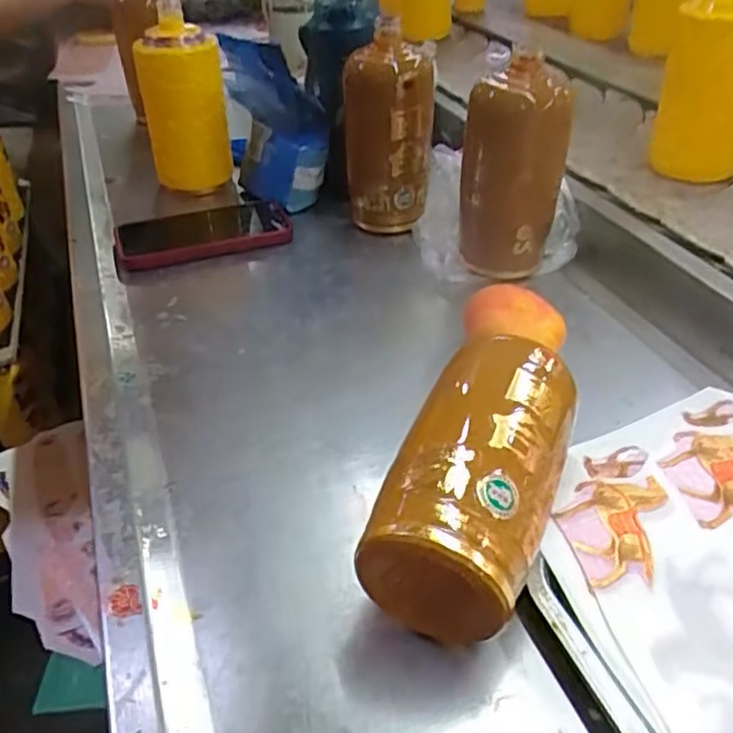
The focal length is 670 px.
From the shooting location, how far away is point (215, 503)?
40.8cm

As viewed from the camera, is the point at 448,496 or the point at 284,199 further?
the point at 284,199

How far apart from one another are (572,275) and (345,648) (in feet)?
1.430

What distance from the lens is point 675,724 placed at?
30.3cm

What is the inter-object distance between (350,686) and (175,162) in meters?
0.660

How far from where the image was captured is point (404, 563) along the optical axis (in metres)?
0.304

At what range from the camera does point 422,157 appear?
660 mm

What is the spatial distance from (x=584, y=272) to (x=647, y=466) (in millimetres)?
301

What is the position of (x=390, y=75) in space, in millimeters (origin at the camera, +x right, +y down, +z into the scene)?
(22, -268, 620)

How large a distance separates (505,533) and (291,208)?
513 mm

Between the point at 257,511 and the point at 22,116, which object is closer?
the point at 257,511

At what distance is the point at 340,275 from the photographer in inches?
24.88

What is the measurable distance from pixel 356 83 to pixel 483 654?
1.682 feet

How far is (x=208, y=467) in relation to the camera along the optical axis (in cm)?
43.2

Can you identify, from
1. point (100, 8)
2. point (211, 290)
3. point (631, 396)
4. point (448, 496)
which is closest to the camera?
point (448, 496)

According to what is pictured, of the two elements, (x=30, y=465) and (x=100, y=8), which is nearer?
(x=30, y=465)

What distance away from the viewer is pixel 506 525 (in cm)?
30.8

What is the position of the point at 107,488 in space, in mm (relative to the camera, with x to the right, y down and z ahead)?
(-159, 75, 411)

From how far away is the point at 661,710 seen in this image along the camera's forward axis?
1.009 ft

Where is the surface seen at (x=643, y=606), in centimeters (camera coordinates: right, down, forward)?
(13.9, 12.1, 34.0)

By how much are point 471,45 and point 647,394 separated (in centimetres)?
91.3

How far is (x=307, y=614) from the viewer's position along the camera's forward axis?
35.0 cm

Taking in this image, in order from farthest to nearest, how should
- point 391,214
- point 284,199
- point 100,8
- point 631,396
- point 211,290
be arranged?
1. point 100,8
2. point 284,199
3. point 391,214
4. point 211,290
5. point 631,396
